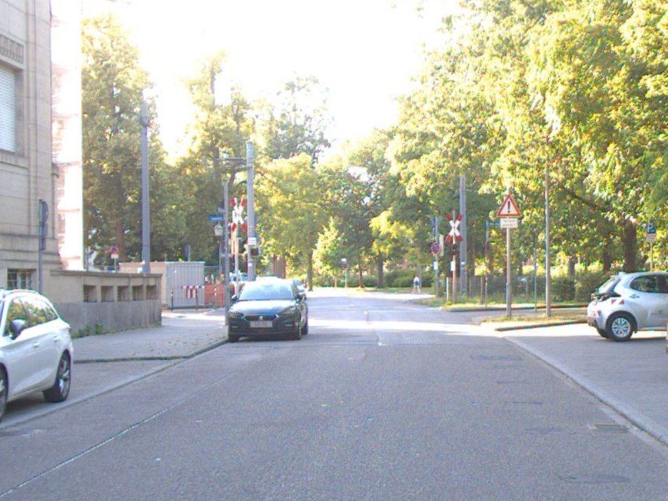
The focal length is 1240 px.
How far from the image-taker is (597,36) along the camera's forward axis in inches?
1214

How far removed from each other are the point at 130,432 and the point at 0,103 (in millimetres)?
15630

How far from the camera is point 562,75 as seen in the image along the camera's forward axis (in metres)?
33.5

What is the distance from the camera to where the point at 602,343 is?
26.3 m

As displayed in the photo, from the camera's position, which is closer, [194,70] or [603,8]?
[603,8]

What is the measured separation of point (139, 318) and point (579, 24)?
14.6 m

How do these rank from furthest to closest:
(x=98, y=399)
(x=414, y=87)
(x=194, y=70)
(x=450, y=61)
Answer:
(x=194, y=70) → (x=414, y=87) → (x=450, y=61) → (x=98, y=399)

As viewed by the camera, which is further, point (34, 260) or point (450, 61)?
point (450, 61)

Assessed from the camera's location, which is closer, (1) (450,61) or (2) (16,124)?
(2) (16,124)

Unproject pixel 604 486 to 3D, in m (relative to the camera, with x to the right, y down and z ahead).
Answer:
(2.03, 1.69, 9.16)

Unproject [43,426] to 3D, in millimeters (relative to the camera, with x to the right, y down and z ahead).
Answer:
(-3271, 1907, 14621)

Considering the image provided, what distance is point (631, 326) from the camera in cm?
2752

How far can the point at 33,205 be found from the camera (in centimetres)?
2860

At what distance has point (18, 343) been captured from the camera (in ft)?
49.7

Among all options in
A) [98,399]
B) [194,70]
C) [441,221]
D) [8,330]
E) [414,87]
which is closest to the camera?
[8,330]

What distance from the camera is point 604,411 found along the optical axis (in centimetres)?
1460

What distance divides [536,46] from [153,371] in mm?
15620

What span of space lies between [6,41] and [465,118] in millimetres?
19940

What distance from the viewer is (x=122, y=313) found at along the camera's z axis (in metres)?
34.4

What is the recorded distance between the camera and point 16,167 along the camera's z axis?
27.9 meters

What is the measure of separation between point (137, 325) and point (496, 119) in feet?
42.4

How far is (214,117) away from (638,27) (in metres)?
50.1

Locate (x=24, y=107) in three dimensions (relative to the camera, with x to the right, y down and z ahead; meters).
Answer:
(-6.72, -2.99, 28.46)
